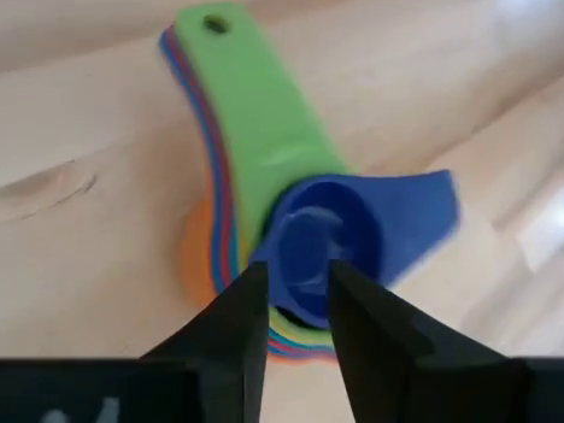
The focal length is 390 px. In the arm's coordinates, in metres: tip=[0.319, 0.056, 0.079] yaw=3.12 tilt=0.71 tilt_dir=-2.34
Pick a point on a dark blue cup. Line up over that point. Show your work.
Dark blue cup: pixel (311, 241)
Going straight down, the gripper lands at: (187, 268)
Gap right in the image ≈ 0.024 m
Gap up in the image ≈ 0.011 m
Image right, in the arm's axes = (cos(yaw), sin(yaw)) = (cos(3.12), sin(3.12)) = (-1.000, 0.022)
Image up, in the arm's axes = (-sin(yaw), cos(yaw)) = (-0.022, -1.000)
Move = gap right × image right + gap up × image up = 0.024 × (-1.000, 0.022) + 0.011 × (-0.022, -1.000) = (-0.024, -0.010) m
Target = tip + move = (0.319, 0.056) + (-0.024, -0.010) = (0.295, 0.046) m
Distance to move = √((-0.024)² + (-0.010)²) = 0.026 m
Lined up to begin with (within 0.02 m)? 0.026 ≥ 0.02, so no
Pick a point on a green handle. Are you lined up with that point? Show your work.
Green handle: pixel (242, 122)
Going straight down, the gripper lands at: (187, 268)
Gap right in the image ≈ -0.004 m
Gap up in the image ≈ 0.053 m
Image right, in the arm's axes = (cos(yaw), sin(yaw)) = (cos(3.12), sin(3.12)) = (-1.000, 0.022)
Image up, in the arm's axes = (-sin(yaw), cos(yaw)) = (-0.022, -1.000)
Move = gap right × image right + gap up × image up = -0.004 × (-1.000, 0.022) + 0.053 × (-0.022, -1.000) = (0.003, -0.053) m
Target = tip + move = (0.319, 0.056) + (0.003, -0.053) = (0.322, 0.003) m
Distance to move = √(0.003² + (-0.053)²) = 0.053 m
Lined up (within 0.02 m)? 0.053 ≥ 0.02, so no
